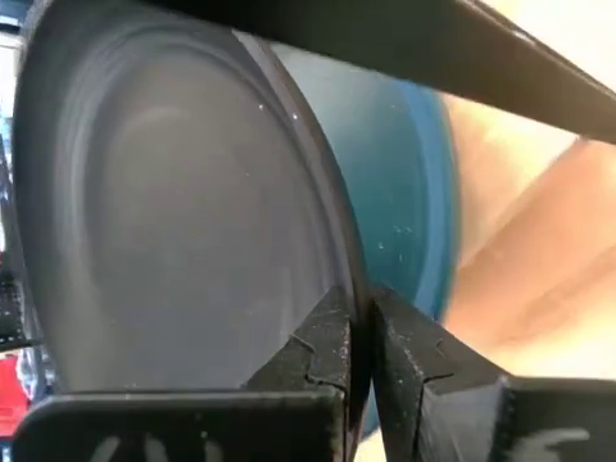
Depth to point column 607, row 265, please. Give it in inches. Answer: 5.6 inches
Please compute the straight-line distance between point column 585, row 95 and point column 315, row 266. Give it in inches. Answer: 3.0 inches
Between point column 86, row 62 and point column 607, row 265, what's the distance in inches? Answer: 8.1 inches
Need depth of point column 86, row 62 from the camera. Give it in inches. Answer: 6.2 inches
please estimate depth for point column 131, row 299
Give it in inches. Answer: 7.3 inches
